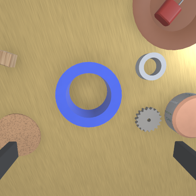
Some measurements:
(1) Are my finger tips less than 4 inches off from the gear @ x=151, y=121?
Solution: nope
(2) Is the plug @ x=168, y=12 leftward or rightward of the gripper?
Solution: right
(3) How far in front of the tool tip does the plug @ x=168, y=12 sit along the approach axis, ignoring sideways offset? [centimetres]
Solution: 17.3
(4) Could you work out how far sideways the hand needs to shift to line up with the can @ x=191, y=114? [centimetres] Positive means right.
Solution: 18.4
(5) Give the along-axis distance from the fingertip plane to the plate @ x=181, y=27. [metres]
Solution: 0.190
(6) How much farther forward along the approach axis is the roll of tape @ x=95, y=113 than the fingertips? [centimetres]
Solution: 15.8
